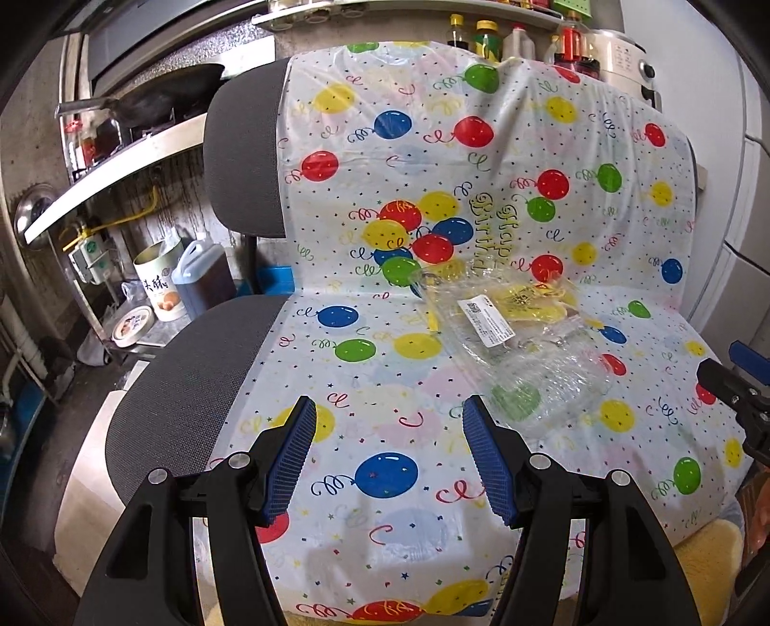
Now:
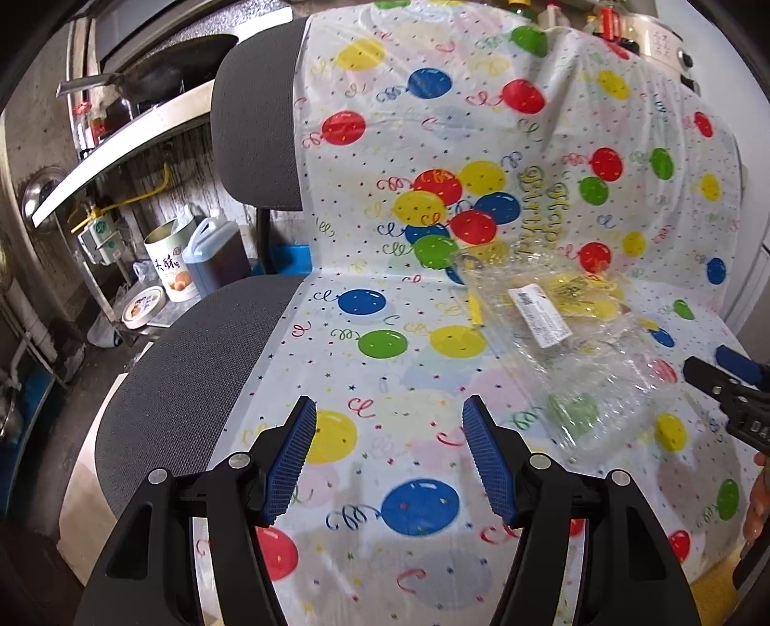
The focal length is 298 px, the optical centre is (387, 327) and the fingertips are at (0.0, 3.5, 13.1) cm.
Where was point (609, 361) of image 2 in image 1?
[551, 356]
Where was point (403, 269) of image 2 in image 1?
[373, 288]
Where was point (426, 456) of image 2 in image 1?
[390, 435]
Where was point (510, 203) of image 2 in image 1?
[463, 226]
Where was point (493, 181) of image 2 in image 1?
[447, 208]
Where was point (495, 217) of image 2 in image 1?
[451, 239]
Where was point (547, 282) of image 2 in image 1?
[497, 293]
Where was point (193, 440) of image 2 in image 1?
[193, 439]
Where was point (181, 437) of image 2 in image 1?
[180, 437]
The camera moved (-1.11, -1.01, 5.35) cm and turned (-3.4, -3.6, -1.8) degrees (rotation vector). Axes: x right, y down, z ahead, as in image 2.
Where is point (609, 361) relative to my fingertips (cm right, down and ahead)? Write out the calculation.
In image 1: (551, 356)
Lens distortion: too large to triangulate
Depth by eye ≈ 21.2 cm
Right of the camera ≈ 19.9 cm
Down from the camera ≈ 3.0 cm
From the fingertips = (right, down, depth) − fingertips = (19.9, 3.0, 21.2) − (0.0, 3.5, 13.1) = (19.9, -0.5, 8.1) cm
Between the fingers? no
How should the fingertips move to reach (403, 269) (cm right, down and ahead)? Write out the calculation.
In image 1: (373, 288)
Lens distortion: small
Without the rotation = (373, 288) rotated by (3.4, 3.6, 1.8) degrees = (393, 270)
Parallax in x = 393 − 403 = -10 px
Pixels from centre = 393 − 387 = 6 px
Depth = (focal length × move right − pixels from centre × move ahead) ÷ parallax = (298 × (-1.11) − 6 × 5.35) ÷ (-10) = (-330.78 − 32.1) ÷ (-10) = -362.88 ÷ (-10) = 36.3 cm
Right of the camera = (x − centre x) × depth ÷ focal length = (403 − 387) × 36.3 ÷ 298 = 1.9 cm
Down from the camera = (y − centre y) × depth ÷ focal length = (269 − 327) × 36.3 ÷ 298 = -7.1 cm
From the fingertips = (right, down, depth) − fingertips = (1.9, -7.1, 36.3) − (0.0, 3.5, 13.1) = (1.9, -10.6, 23.2) cm
Between the fingers? no
